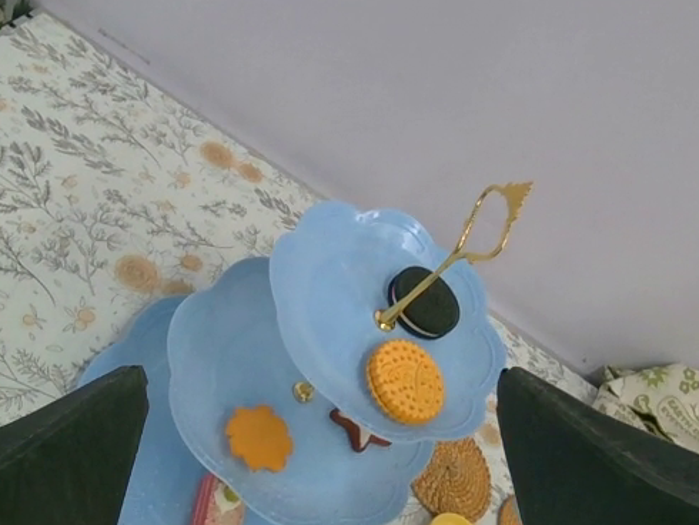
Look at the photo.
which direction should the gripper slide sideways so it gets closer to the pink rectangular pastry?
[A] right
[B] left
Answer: [B]
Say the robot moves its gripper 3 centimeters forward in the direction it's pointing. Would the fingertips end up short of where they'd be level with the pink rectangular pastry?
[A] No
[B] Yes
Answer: [B]
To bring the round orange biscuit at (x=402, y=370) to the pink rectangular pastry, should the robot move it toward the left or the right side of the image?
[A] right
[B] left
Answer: [B]
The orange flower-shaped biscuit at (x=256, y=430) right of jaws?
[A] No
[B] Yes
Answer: [A]
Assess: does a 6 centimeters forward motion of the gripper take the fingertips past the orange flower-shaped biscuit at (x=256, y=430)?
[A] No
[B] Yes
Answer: [A]
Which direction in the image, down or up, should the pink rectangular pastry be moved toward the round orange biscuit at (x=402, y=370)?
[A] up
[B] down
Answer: [A]
